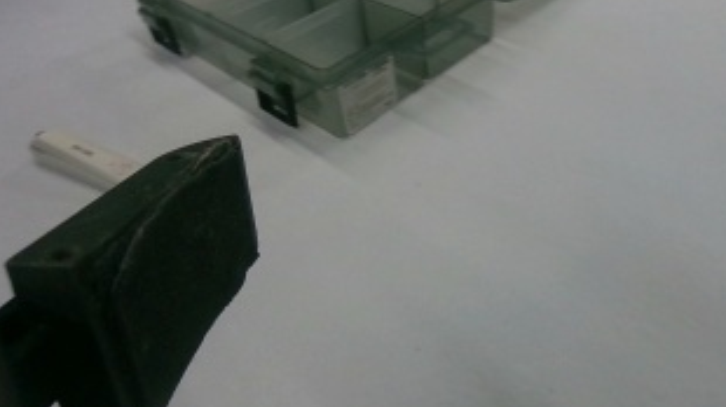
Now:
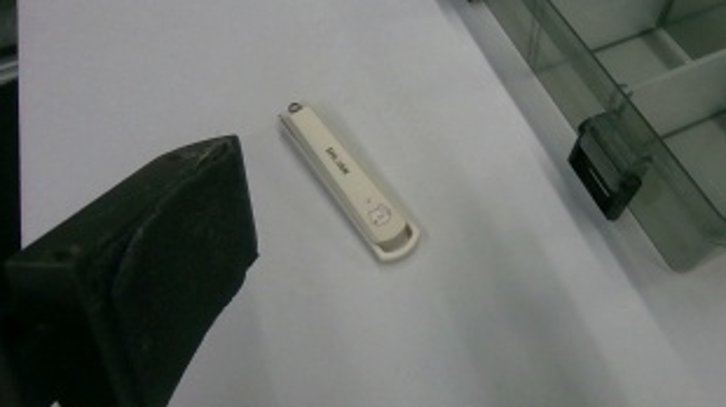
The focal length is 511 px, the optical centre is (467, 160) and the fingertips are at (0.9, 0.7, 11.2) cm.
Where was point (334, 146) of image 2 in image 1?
[78, 143]
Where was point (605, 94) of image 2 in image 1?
[255, 49]
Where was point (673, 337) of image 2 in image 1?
[346, 169]
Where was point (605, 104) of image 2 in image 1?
[256, 54]
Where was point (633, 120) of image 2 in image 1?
[276, 56]
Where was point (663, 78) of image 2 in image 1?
[287, 28]
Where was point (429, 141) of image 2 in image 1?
[162, 133]
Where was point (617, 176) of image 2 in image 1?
[274, 88]
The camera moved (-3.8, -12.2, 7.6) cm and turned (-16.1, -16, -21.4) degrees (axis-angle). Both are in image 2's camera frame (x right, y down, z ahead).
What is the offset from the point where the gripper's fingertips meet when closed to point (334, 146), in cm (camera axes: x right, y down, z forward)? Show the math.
Match in image 1: (78, 143)
Lens distortion: small
Corrected for the turn = (78, 143) rotated by (16.1, 16, 21.4) degrees = (299, -99)
Shift in y = -99 - 146 = -245 px
Pixels from centre = -99 - 160 = -259 px
Depth = (focal length · move down - pixels from centre · move ahead) / shift = (511 · (-12.2) - (-259) · 7.6) / (-245) = (-6234.2 - (-1968.4)) / (-245) = -4265.8 / (-245) = 17.4 cm
Right of the camera = (x - centre x) · depth / focal length = (334 - 467) · 17.4 / 511 = -4.5 cm
Down from the camera = (y - centre y) · depth / focal length = (146 - 160) · 17.4 / 511 = -0.5 cm
From the fingertips = (right, down, depth) - fingertips = (-4.5, -0.5, 17.4) - (0.9, 0.7, 11.2) = (-5.4, -1.2, 6.2) cm
Between the fingers? no
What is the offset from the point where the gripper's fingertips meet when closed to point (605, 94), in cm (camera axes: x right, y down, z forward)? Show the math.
Match in image 1: (255, 49)
Lens distortion: small
Corrected for the turn = (255, 49) rotated by (16.1, 16, 21.4) degrees = (475, -151)
Shift in y = -151 - 94 = -245 px
Pixels from centre = -151 - 160 = -311 px
Depth = (focal length · move down - pixels from centre · move ahead) / shift = (511 · (-12.2) - (-311) · 7.6) / (-245) = (-6234.2 - (-2363.6)) / (-245) = -3870.6 / (-245) = 15.8 cm
Right of the camera = (x - centre x) · depth / focal length = (605 - 467) · 15.8 / 511 = 4.3 cm
Down from the camera = (y - centre y) · depth / focal length = (94 - 160) · 15.8 / 511 = -2.0 cm
From the fingertips = (right, down, depth) - fingertips = (4.3, -2.0, 15.8) - (0.9, 0.7, 11.2) = (3.4, -2.7, 4.6) cm
Between the fingers? no
